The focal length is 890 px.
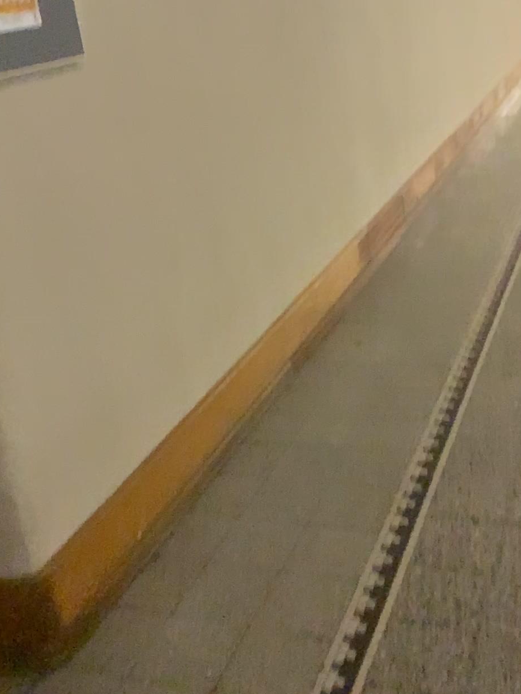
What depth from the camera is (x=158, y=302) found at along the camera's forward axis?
244cm

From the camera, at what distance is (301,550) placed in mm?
2328

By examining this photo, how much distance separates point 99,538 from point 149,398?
16.4 inches

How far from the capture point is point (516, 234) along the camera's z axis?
181 inches

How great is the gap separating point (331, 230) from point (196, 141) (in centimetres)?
130

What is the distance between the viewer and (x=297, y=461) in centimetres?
276

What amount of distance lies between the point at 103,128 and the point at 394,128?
2934mm

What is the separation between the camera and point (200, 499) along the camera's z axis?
103 inches

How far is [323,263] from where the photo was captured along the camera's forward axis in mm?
3732

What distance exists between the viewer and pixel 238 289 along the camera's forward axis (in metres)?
2.96

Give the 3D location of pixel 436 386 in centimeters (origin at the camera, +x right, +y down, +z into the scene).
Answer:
(61, 14, 311)

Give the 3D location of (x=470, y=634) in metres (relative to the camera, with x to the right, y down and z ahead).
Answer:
(0.45, 0.62, 1.95)

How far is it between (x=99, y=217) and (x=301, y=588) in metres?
1.02

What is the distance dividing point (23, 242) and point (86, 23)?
57 centimetres

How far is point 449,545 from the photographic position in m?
2.26

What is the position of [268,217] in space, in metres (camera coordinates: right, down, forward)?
(0.03, -0.47, 3.19)

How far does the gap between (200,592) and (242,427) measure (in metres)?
0.84

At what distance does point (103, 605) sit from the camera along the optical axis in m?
2.19
